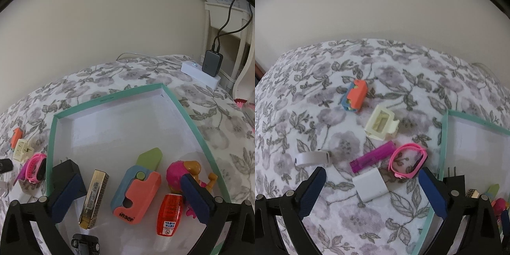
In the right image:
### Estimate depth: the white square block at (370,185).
15.7 cm

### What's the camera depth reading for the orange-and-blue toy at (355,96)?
22.4 cm

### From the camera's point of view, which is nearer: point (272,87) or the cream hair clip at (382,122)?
the cream hair clip at (382,122)

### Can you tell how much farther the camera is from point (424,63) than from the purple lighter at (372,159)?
9.3 cm

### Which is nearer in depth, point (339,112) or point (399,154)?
point (399,154)

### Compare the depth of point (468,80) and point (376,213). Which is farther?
point (468,80)

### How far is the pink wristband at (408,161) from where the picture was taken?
19.3 cm

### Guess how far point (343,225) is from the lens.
15.0 cm

